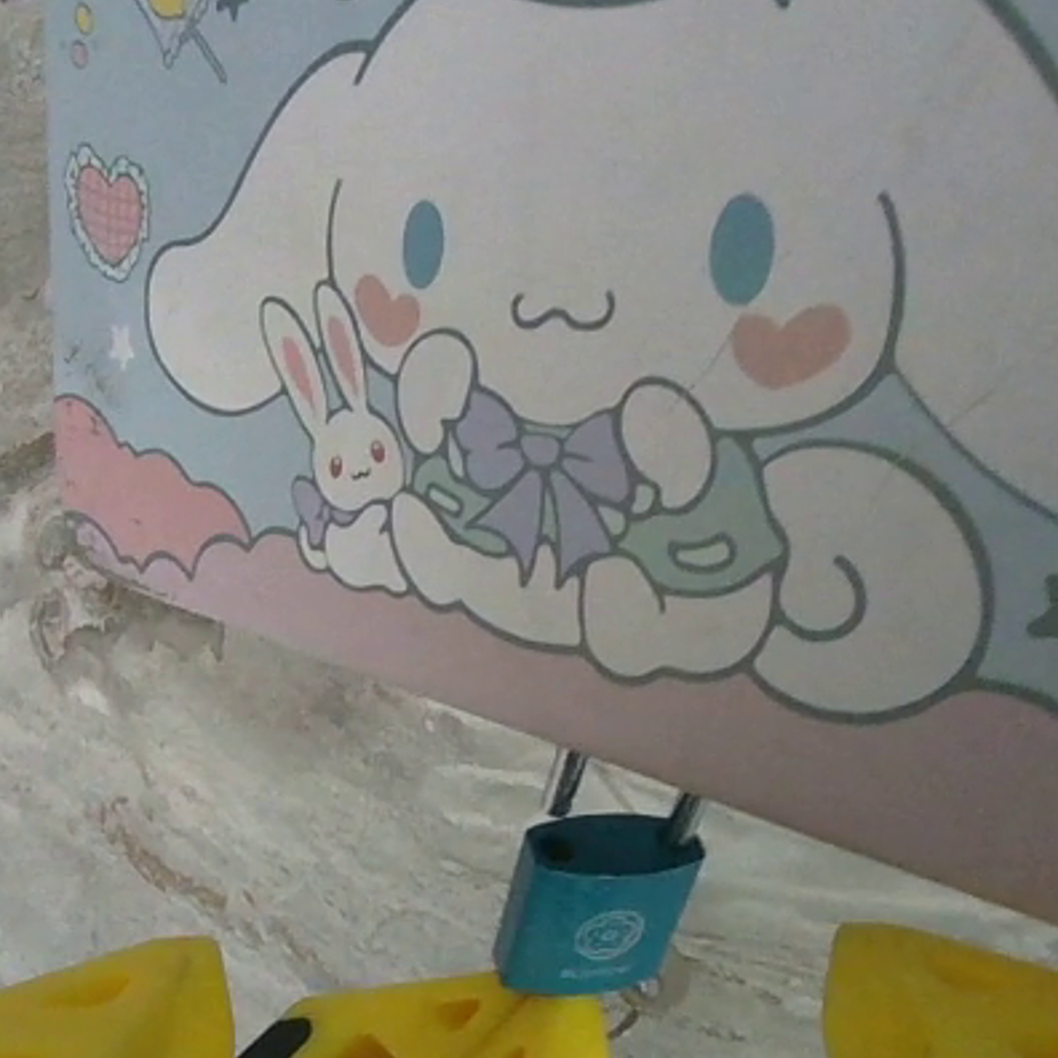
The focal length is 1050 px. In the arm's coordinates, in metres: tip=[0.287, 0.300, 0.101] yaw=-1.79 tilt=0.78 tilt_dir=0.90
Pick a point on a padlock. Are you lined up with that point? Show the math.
Padlock: at (599, 909)
Going straight down, the gripper lands at: (899, 764)
Gap right in the image ≈ -0.017 m
Gap up in the image ≈ -0.009 m
Image right, in the arm's axes = (cos(yaw), sin(yaw)) = (cos(-1.79), sin(-1.79)) = (-0.217, -0.976)
Image up, in the arm's axes = (-sin(yaw), cos(yaw)) = (0.976, -0.217)
Move = gap right · image right + gap up · image up = -0.017 · (-0.217, -0.976) + (-0.009) · (0.976, -0.217) = (-0.005, 0.019) m
New position = tip + move = (0.287, 0.300) + (-0.005, 0.019) = (0.282, 0.319) m
Length of the move = √((-0.005)² + 0.019²) = 0.01965 m
Lined up (within 0.02 m)? 0.01965 < 0.02, so yes
